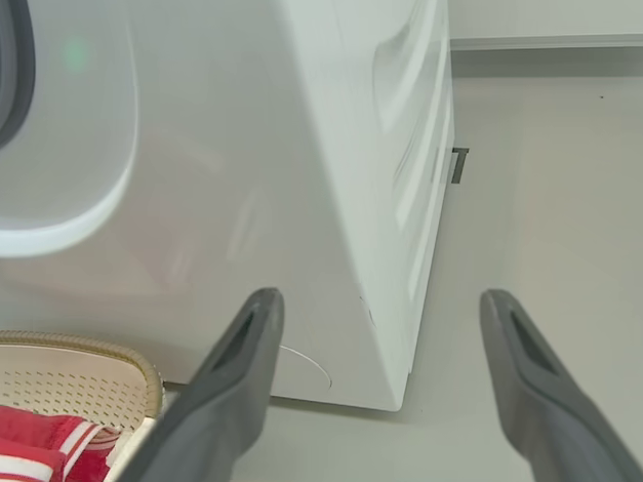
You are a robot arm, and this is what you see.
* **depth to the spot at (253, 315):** 0.100 m
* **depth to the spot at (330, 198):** 0.284 m
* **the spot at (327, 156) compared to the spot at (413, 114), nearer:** the spot at (327, 156)
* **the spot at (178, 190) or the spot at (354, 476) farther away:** the spot at (354, 476)
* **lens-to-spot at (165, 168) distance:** 0.297 m
